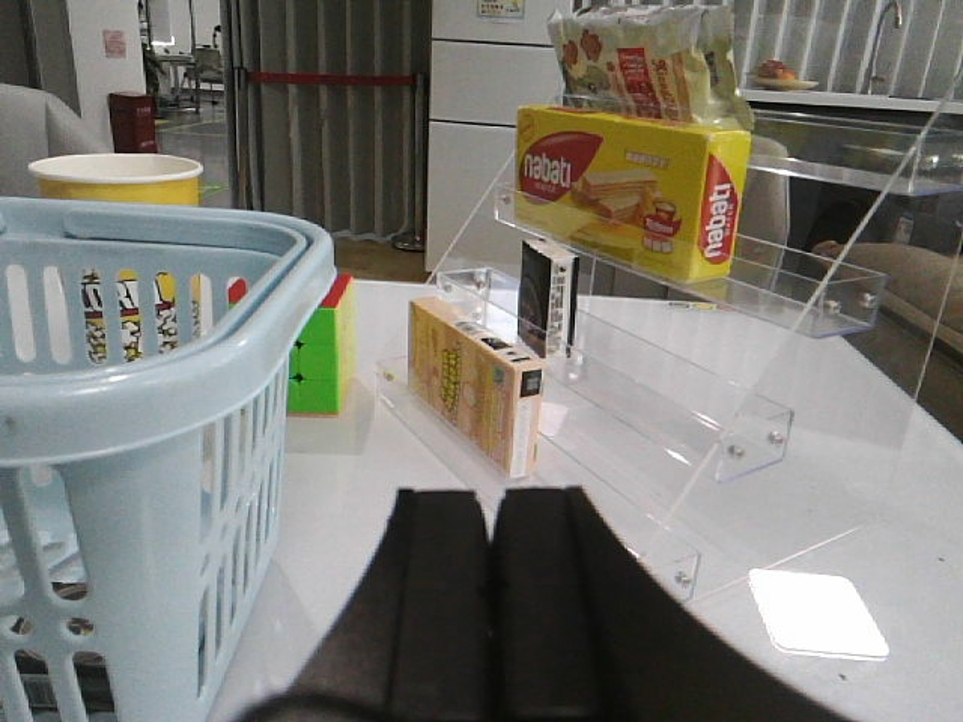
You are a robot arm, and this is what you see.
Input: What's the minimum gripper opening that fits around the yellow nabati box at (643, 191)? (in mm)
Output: 90 mm
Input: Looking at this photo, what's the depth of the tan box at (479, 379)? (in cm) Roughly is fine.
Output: 51 cm
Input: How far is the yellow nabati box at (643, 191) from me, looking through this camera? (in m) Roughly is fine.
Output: 0.47 m
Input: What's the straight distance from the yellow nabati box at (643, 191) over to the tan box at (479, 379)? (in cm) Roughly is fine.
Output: 16 cm
